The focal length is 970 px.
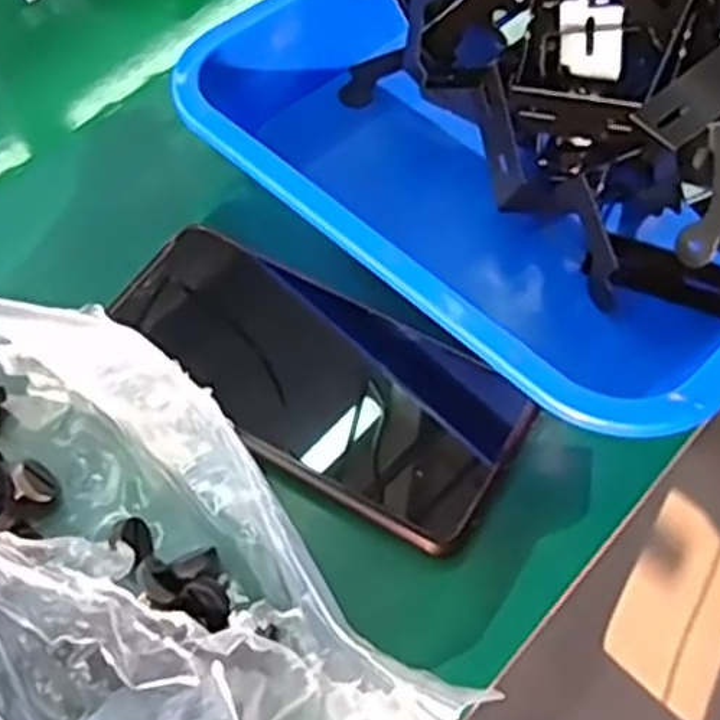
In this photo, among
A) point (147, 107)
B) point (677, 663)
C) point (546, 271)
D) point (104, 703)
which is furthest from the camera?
point (677, 663)

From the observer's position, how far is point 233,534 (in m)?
0.333

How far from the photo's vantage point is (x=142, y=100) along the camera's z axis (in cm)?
45.3

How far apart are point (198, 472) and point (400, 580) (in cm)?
8.0

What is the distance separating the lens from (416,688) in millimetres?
268

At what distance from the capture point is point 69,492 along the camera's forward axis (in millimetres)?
348

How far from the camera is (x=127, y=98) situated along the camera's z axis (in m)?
0.453

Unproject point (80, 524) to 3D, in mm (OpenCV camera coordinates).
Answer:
(-100, 58, 343)

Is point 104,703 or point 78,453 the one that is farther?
point 78,453

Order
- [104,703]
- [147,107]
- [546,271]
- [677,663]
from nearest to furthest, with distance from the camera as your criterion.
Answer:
[104,703]
[546,271]
[147,107]
[677,663]

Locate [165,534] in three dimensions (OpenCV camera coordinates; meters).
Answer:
(-0.068, 0.061, 0.339)

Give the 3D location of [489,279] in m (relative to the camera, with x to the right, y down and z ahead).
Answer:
(0.054, -0.034, 0.406)

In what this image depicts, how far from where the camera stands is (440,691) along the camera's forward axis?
275mm

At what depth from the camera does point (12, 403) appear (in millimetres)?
365

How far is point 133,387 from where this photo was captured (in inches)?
14.10

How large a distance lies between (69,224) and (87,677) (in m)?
0.249

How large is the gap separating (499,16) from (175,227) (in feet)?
0.576

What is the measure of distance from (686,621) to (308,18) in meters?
0.888

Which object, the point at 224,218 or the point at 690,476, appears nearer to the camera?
the point at 224,218

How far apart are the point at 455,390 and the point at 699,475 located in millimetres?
883

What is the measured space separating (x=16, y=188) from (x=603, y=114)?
0.262 metres

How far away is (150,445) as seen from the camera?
1.156 feet

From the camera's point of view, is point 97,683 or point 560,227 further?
point 560,227
